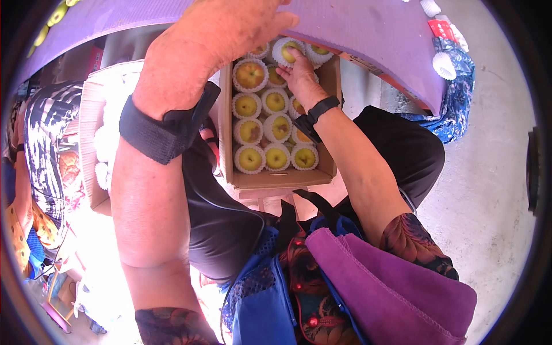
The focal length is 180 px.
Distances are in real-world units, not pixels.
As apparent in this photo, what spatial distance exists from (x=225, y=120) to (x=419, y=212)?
27.63 inches

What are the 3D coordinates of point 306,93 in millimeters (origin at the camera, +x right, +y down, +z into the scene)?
(69, -150, 314)

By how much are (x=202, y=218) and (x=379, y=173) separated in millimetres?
265

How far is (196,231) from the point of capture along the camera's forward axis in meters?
0.20

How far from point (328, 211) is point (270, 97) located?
0.33 metres

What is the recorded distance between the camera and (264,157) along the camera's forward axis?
0.49 m

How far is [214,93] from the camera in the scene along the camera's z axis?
0.15m

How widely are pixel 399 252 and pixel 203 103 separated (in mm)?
268

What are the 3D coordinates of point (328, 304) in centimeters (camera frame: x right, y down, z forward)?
(6.2, 14.3, 14.1)

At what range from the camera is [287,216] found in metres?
0.33

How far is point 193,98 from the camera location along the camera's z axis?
9.3 cm

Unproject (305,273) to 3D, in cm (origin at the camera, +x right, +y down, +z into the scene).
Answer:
(4.6, 13.5, 20.3)

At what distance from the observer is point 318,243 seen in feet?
0.62

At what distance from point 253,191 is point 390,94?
770 millimetres

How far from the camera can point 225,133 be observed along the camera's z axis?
1.227ft

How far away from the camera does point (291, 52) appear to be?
0.33m

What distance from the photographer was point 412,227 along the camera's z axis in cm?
15.4

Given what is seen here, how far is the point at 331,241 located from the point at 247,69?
0.38 meters
